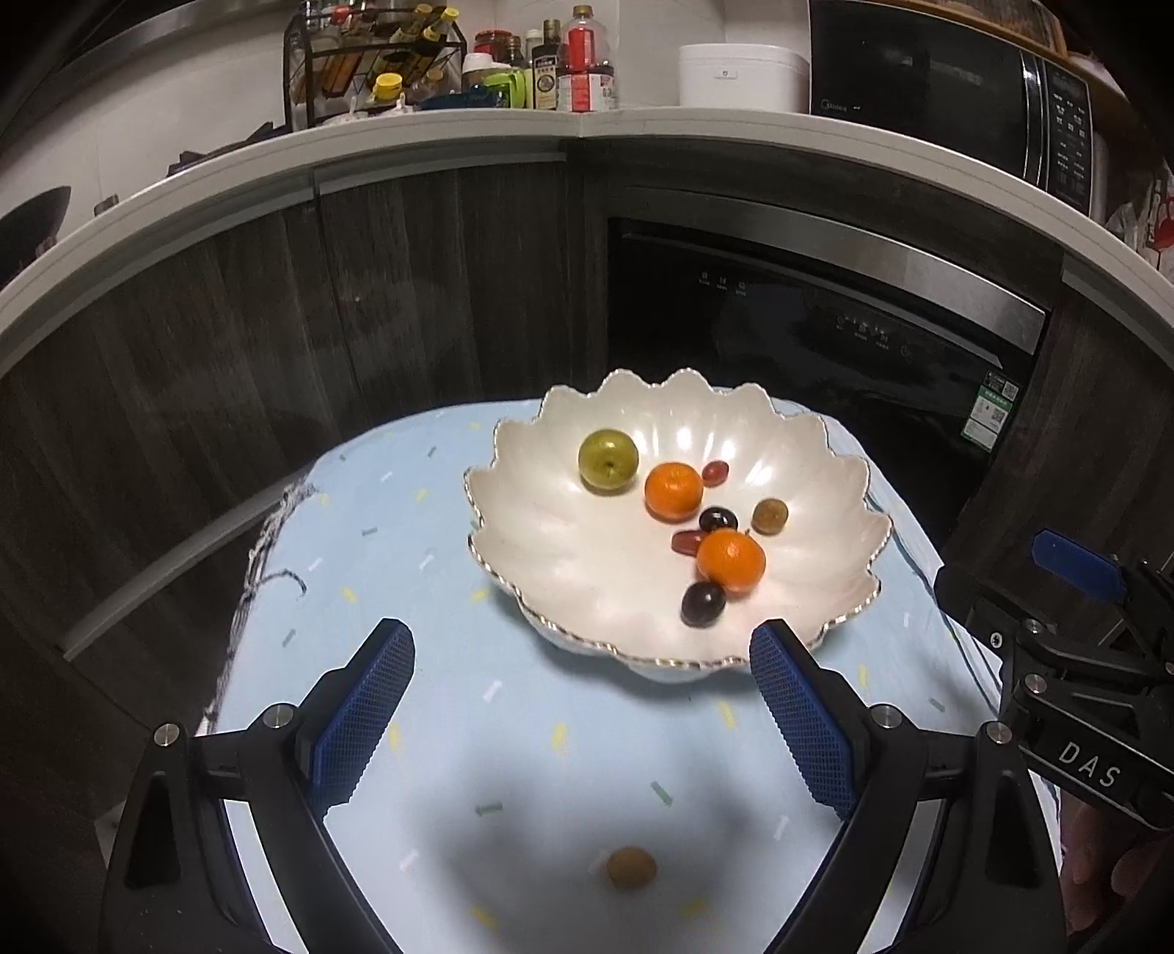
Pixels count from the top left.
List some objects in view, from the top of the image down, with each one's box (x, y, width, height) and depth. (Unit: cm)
black built-in oven: [608, 209, 436, 338]; 36.8 cm
white scalloped bowl: [465, 370, 427, 312]; 30.6 cm
orange tangerine: [644, 462, 60, 60]; 32.4 cm
small brown fruit: [751, 498, 38, 38]; 31.5 cm
orange tangerine: [696, 528, 70, 66]; 26.6 cm
small brown fruit: [607, 846, 50, 43]; 15.5 cm

